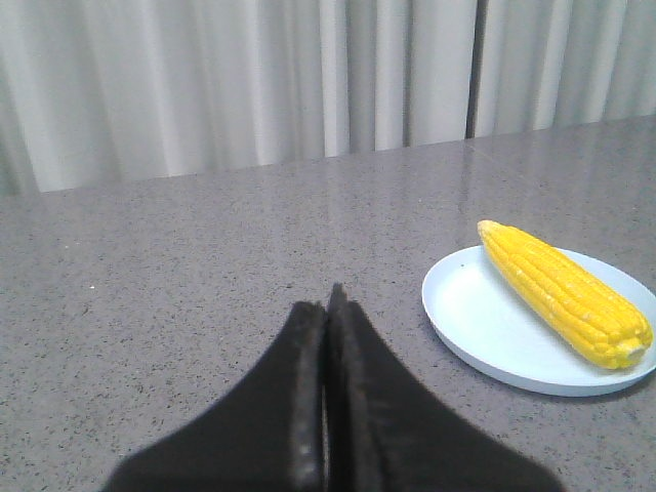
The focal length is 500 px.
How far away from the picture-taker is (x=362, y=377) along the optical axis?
0.273 ft

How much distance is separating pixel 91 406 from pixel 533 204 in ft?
1.668

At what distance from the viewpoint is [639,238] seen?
52.7 centimetres

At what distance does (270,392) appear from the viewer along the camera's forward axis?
0.078 metres

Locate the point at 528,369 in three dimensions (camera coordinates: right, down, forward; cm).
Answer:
(14.3, 10.5, 36.2)

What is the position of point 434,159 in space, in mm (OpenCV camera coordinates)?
(159, -97, 760)

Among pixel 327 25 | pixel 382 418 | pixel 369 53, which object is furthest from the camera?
pixel 369 53

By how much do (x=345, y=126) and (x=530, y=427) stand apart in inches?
21.81

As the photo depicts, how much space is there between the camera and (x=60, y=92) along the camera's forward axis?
2.165ft

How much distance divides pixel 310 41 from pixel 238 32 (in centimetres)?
10.3

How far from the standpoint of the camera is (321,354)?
3.88 inches

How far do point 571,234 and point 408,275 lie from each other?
7.71 inches

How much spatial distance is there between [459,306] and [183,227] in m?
0.331

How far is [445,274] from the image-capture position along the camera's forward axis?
0.457 metres

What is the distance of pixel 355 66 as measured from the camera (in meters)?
0.760

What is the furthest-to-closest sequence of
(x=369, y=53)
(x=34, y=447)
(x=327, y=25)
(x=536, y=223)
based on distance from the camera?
(x=369, y=53)
(x=327, y=25)
(x=536, y=223)
(x=34, y=447)

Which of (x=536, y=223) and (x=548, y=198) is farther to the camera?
(x=548, y=198)

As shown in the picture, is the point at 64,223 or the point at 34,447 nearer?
the point at 34,447

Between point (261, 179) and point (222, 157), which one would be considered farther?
point (222, 157)

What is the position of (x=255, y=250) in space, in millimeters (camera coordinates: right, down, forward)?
(-78, 29, 534)

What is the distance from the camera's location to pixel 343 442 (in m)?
0.084

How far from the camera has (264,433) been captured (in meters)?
0.066

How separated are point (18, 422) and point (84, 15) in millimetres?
516
